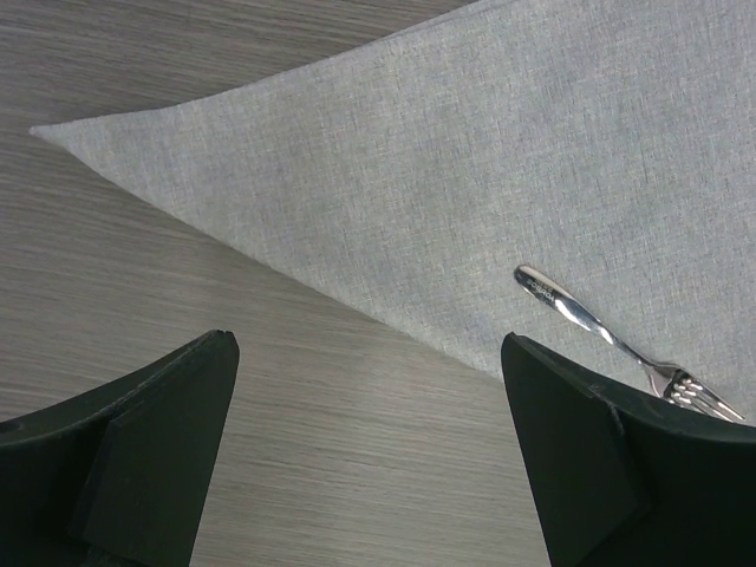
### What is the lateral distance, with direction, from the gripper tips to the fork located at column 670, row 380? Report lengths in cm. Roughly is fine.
Right: 19 centimetres

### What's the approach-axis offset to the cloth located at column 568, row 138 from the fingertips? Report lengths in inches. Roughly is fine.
About 6 inches

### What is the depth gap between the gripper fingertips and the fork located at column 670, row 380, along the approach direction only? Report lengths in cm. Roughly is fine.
About 6 centimetres

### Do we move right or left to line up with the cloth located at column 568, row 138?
Right

